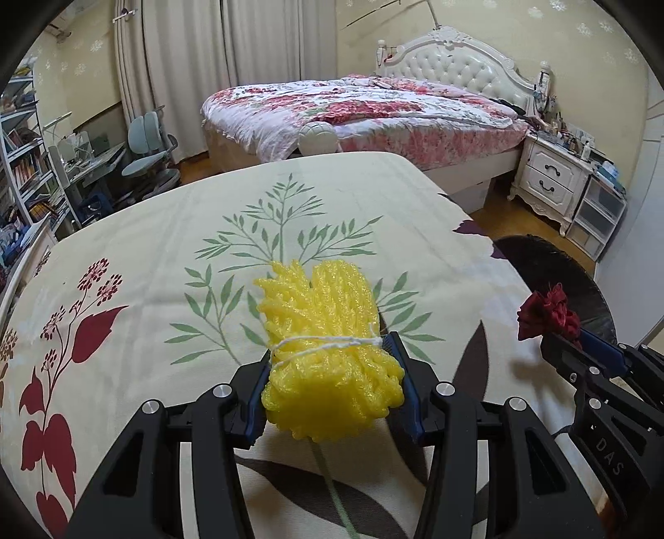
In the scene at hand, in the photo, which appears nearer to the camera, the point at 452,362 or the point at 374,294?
the point at 452,362

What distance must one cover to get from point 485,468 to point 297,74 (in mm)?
3323

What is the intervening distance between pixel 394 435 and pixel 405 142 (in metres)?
0.800

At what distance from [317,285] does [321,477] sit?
95 millimetres

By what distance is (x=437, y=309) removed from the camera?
166mm

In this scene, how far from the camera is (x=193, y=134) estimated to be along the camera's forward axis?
82.29 inches

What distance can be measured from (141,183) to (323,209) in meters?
2.685

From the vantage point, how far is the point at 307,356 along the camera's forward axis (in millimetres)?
77

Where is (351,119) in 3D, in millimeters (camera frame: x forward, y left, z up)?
(603, -50, 440)

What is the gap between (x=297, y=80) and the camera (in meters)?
2.300

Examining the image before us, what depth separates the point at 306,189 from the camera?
0.284m

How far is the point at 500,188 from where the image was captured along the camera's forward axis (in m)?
1.623

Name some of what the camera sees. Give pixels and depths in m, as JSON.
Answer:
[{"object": "counter", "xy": [137, 231], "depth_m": 0.257}]

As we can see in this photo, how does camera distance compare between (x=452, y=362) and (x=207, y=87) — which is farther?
(x=207, y=87)

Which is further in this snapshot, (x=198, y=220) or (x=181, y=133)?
(x=181, y=133)

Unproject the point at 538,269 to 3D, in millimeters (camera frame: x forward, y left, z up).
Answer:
(339, -357, 17)

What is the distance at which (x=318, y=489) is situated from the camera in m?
0.092

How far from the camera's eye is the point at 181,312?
16.7 cm
